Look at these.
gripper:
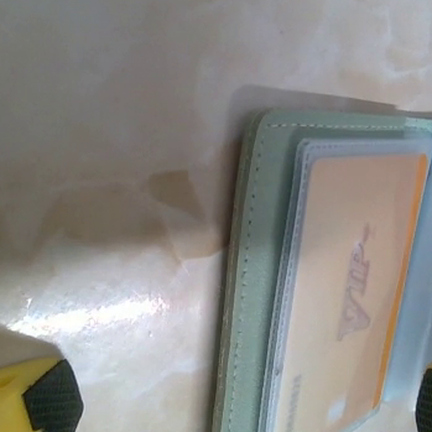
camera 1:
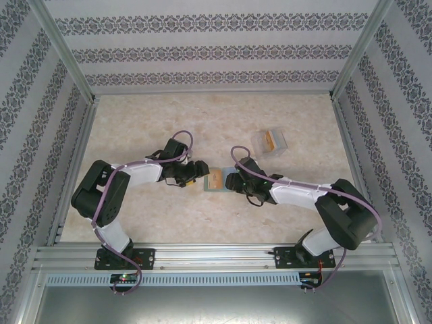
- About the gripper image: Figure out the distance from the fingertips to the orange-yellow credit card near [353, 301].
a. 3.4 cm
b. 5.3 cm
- b
